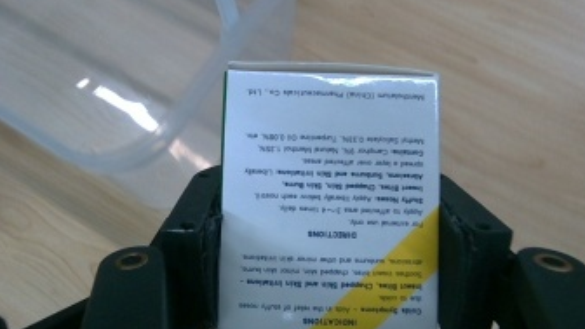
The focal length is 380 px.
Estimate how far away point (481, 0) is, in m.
0.33
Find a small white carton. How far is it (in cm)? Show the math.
Position in the image: (331, 213)
Endpoints: (223, 215), (437, 221)
Span in pixels = √((437 - 223)² + (221 - 215)²) = 214 px
Real span ≈ 4.5 cm
Distance = focal length · real span / span in pixels = 380 · 4.5 / 214 = 8.0 cm
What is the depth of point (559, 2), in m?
0.33
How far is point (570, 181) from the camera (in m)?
0.27
